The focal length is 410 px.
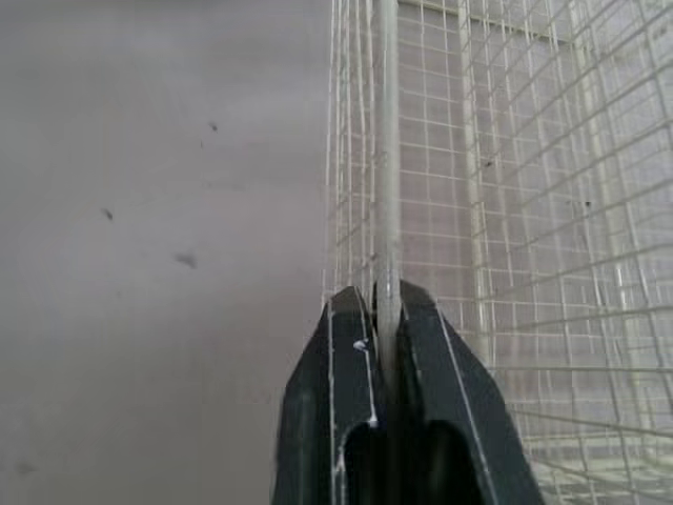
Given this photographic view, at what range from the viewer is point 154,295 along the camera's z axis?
0.164m

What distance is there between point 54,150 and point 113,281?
6.0 cm

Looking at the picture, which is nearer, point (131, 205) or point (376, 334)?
point (376, 334)

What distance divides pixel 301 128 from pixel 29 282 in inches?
5.05

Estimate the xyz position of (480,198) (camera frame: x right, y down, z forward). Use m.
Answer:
(0.072, -0.027, 0.204)

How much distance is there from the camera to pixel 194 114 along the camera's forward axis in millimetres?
184

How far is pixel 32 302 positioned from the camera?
0.502ft

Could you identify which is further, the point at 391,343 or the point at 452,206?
the point at 452,206

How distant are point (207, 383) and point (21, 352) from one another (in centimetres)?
6.7

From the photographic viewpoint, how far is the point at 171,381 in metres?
0.157

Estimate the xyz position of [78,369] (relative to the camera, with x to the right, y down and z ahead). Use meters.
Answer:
(-0.096, 0.043, 0.151)

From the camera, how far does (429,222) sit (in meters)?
0.196

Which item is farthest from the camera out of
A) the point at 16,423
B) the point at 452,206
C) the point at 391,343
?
the point at 452,206

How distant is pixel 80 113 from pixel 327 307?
0.160 meters

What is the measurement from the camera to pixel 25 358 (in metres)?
0.149

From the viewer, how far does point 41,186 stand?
6.42 inches

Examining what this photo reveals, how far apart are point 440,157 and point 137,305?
0.505 ft

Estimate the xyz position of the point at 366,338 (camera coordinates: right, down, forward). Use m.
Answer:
(0.005, 0.014, 0.068)

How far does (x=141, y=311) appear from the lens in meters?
0.161

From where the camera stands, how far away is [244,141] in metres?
0.187

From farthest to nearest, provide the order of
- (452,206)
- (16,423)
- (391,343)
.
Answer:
(452,206) → (16,423) → (391,343)

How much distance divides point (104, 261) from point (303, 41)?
0.459 ft

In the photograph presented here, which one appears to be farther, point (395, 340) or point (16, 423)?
point (16, 423)
